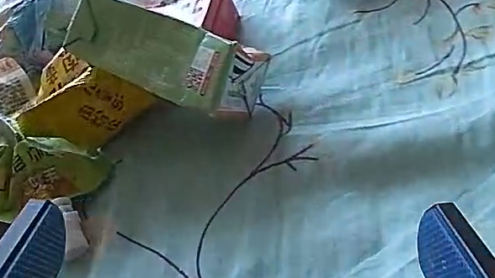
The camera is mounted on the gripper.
Prompt: What's the green carton @ [182, 63]'s width (centimetres)? Leave out the unit.
Response: 3.3

